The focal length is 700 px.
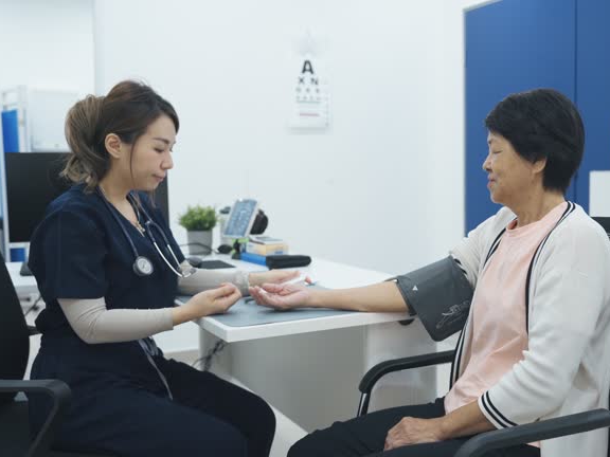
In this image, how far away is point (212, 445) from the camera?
1453 mm

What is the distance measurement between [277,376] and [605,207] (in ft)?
5.19

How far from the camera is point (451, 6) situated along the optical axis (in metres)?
4.55

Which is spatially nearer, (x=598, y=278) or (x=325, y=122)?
(x=598, y=278)

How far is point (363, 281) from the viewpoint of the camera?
2.07 m

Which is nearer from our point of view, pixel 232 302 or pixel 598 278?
pixel 598 278

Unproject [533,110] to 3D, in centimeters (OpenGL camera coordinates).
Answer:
(46, 24, -139)

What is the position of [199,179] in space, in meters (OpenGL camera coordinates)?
(-0.61, 0.29, -4.11)

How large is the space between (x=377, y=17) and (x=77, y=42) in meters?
3.14

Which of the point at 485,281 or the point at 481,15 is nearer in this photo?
the point at 485,281

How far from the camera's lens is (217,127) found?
4.14m

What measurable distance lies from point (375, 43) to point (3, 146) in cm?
345

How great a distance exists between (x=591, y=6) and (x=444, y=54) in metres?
1.25

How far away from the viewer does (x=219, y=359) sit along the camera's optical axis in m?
3.02

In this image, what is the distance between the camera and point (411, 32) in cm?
469

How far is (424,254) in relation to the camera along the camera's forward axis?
4841mm

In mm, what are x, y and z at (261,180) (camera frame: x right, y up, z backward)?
(-268, 295, -4300)

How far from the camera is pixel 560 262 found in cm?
127

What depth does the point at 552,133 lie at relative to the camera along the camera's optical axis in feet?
4.53

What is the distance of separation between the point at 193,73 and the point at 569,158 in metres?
3.00

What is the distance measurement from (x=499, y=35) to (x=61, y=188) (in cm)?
278

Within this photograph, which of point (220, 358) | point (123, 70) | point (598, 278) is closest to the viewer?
point (598, 278)

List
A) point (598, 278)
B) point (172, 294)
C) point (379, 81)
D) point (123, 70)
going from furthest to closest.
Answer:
point (379, 81)
point (123, 70)
point (172, 294)
point (598, 278)
